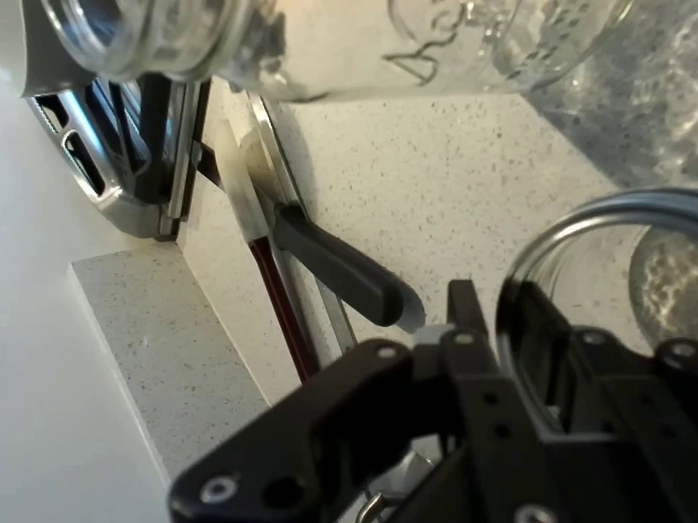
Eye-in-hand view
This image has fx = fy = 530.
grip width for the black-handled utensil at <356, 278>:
2.9cm
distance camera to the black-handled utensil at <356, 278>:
32.1cm
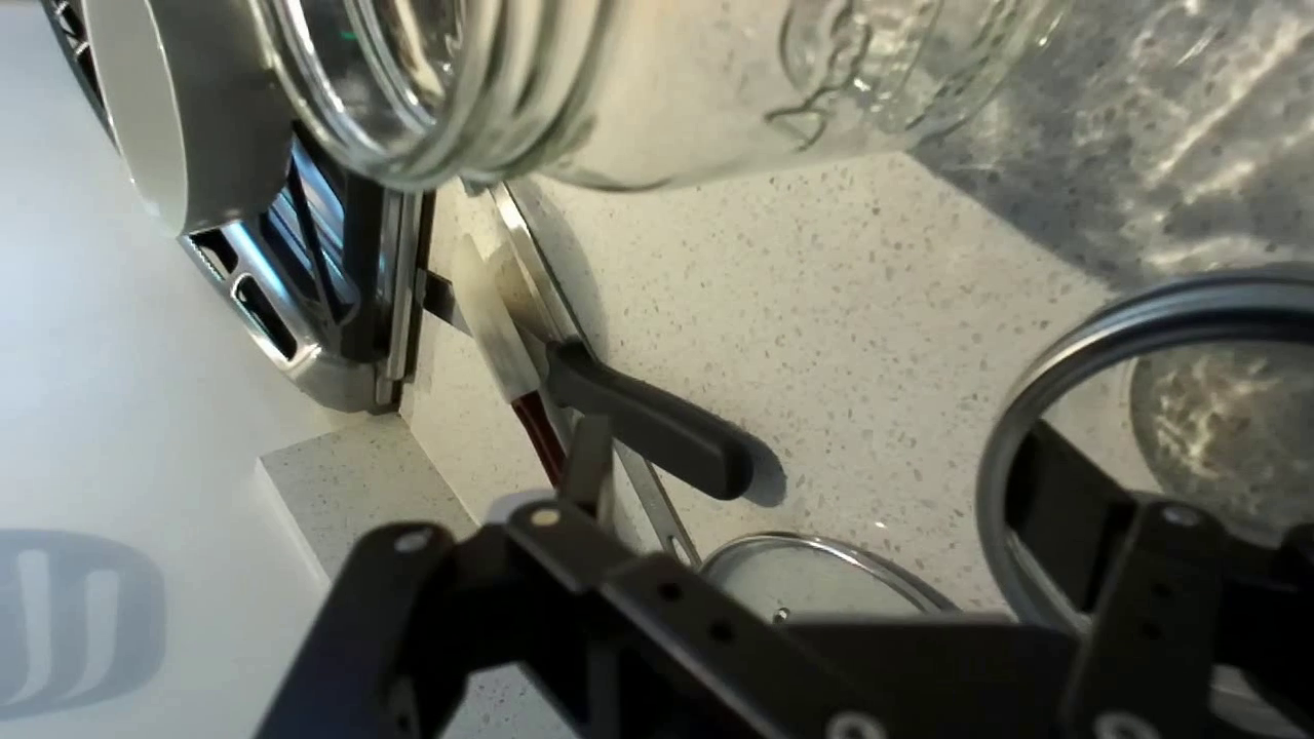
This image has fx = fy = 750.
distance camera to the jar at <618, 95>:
11.0cm
